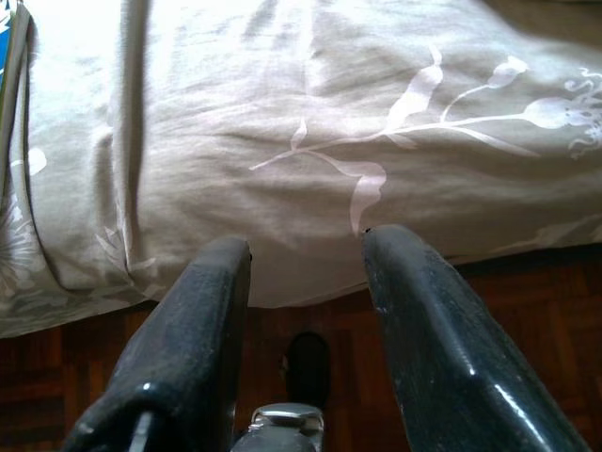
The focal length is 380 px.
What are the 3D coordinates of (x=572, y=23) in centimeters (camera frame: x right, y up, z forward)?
(17.8, 13.0, 24.2)

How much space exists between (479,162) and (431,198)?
0.039m

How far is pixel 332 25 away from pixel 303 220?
140mm

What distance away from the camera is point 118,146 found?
0.903 ft

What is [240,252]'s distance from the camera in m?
0.085

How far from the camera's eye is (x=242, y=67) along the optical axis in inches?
10.58

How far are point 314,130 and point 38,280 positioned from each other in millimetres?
254

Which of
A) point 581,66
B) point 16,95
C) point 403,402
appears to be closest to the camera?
point 403,402

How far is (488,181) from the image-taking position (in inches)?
10.26

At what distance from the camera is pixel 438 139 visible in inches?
9.90

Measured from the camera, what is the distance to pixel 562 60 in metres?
0.241

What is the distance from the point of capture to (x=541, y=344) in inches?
27.06

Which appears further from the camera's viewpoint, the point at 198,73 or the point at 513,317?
the point at 513,317

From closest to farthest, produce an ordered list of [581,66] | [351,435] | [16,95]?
[581,66], [16,95], [351,435]

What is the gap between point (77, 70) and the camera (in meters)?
0.285

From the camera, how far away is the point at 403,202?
0.883 ft

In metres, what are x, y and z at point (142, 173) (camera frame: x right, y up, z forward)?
(-0.115, 0.036, 0.276)

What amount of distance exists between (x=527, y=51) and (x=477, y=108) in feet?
0.162

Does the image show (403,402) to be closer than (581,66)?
Yes

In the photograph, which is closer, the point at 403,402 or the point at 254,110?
the point at 403,402

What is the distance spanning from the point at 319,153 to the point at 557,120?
0.514 ft

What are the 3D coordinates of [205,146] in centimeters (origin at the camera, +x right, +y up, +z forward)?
(-6.7, 5.4, 26.7)

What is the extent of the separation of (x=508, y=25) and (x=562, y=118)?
0.232ft
